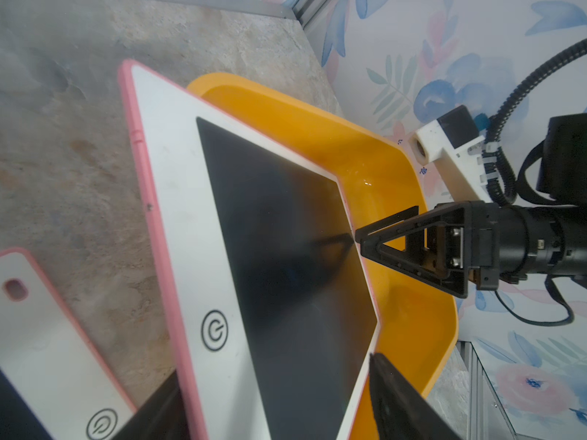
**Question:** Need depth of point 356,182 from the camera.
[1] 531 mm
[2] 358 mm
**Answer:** [2]

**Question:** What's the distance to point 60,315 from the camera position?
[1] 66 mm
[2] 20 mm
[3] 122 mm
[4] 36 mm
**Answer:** [3]

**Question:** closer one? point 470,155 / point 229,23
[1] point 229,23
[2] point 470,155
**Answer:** [2]

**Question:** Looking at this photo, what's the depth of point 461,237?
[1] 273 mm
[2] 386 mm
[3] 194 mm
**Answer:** [3]

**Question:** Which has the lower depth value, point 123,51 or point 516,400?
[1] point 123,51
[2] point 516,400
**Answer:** [1]

